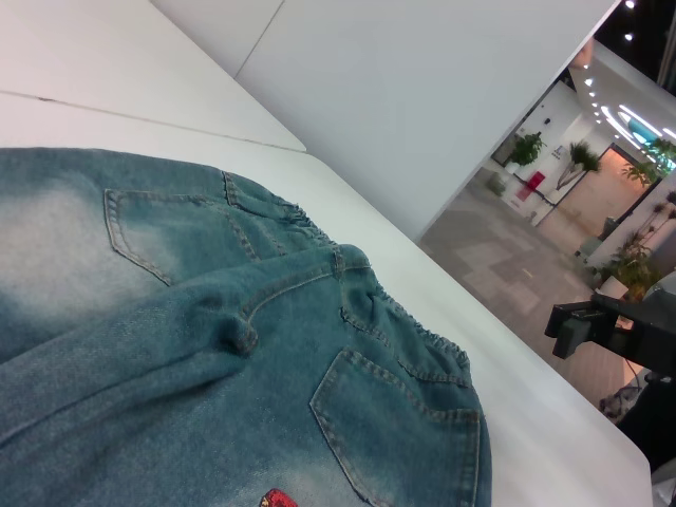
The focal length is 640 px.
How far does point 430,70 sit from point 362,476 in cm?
66.4

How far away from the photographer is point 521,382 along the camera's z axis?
0.68 meters

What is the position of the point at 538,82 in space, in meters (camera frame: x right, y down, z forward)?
(0.272, -0.229, 0.849)

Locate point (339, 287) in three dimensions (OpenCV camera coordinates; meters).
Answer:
(0.007, 0.024, 0.505)

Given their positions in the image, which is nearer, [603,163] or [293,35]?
[293,35]

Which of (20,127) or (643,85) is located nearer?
(20,127)

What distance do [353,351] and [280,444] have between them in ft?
0.47

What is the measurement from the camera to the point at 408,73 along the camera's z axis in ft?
2.94

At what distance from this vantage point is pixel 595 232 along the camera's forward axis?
4.46 m

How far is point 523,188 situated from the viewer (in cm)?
455.3

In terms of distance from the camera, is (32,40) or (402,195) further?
(402,195)

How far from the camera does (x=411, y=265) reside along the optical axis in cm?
77.9

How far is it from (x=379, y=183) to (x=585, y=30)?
0.33m

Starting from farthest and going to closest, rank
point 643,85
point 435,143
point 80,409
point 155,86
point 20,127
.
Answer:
point 643,85 > point 435,143 > point 155,86 > point 20,127 > point 80,409

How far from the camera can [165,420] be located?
28.5cm

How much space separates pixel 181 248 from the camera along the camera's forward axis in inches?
16.73

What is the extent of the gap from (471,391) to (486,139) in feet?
1.56

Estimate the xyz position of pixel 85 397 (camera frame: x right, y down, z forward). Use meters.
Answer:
(-0.096, 0.055, 0.253)

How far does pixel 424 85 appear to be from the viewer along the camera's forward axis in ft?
2.93

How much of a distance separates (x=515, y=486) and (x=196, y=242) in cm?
29.0

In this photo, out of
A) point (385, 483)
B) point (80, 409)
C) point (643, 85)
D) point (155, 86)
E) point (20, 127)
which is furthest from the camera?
point (643, 85)

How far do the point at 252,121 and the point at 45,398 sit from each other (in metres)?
0.66

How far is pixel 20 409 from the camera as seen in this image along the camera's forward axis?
21.9 centimetres
